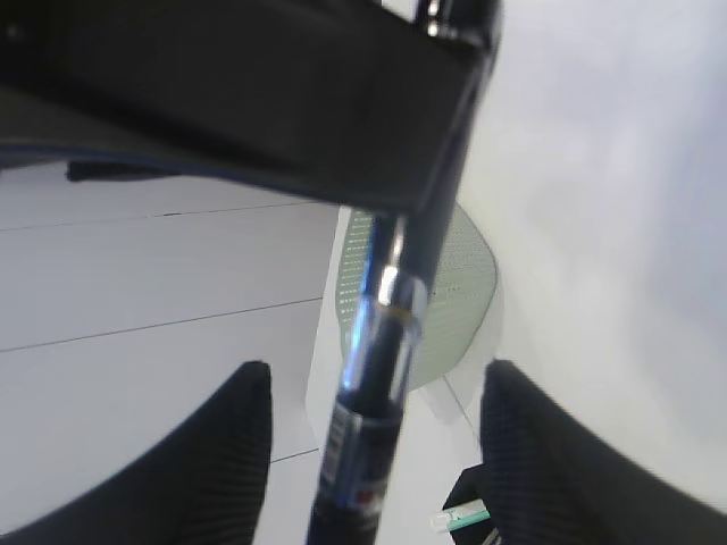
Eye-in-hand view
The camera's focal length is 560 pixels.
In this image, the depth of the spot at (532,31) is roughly 16.8 inches.
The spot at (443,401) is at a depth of 25.2 inches.
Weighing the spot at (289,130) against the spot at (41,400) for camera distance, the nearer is the spot at (289,130).
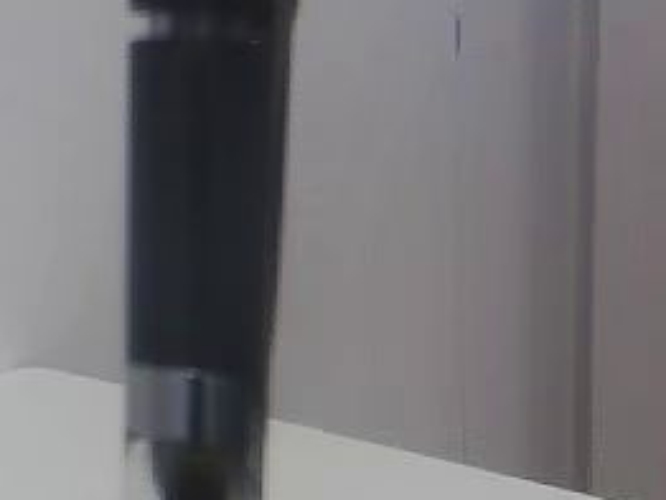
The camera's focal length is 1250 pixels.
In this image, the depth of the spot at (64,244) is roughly 39.9 inches.
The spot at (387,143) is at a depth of 53.6 inches.
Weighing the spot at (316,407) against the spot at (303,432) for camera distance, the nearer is the spot at (303,432).
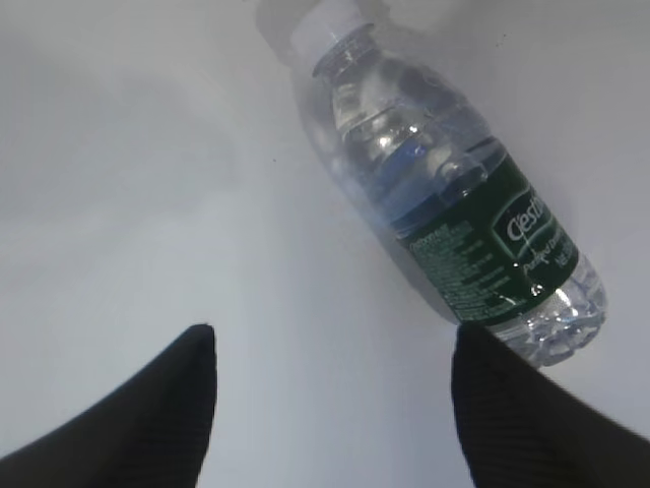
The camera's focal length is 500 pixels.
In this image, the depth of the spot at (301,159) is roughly 9.7 inches.
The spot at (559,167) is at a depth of 10.1 inches.
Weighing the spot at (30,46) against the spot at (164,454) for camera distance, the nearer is the spot at (164,454).
